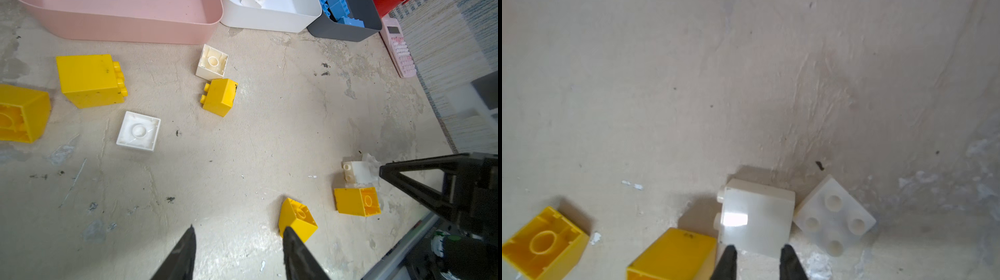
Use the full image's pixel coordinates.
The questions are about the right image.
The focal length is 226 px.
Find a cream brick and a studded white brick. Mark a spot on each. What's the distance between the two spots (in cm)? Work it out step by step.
Cream brick: pixel (758, 219), depth: about 12.0 cm
Studded white brick: pixel (834, 220), depth: about 11.8 cm
Difference in the image plane: about 4.0 cm
Depth difference = 12.0 - 11.8 = 0.2 cm
Straight-line distance = sqrt(difference in the image plane^2 + depth difference^2) = sqrt(4.0^2 + 0.2^2) = 4.0 cm
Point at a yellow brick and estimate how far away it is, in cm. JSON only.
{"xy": [664, 278], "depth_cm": 10.4}
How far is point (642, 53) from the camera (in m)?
0.139
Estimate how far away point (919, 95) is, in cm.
11.6
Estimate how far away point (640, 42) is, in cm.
13.8
